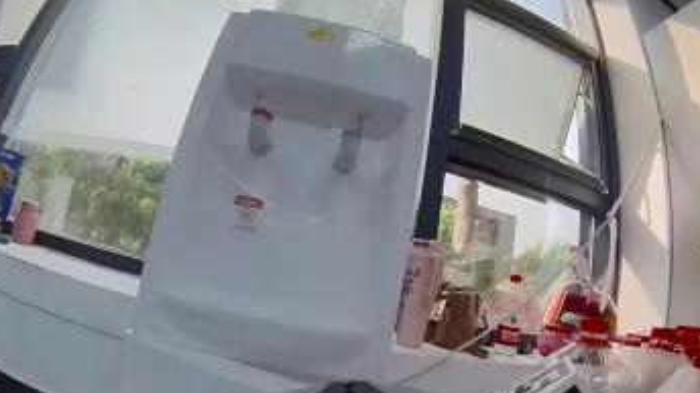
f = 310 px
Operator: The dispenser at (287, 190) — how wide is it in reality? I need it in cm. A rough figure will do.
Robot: 30
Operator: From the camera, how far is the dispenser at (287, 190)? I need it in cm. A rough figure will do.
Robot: 37
